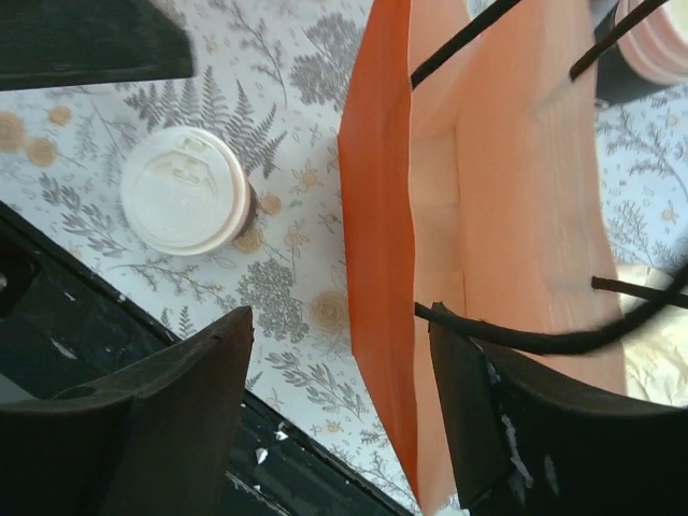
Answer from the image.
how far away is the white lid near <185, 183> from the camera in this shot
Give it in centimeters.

28.4

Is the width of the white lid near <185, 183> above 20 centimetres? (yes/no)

No.

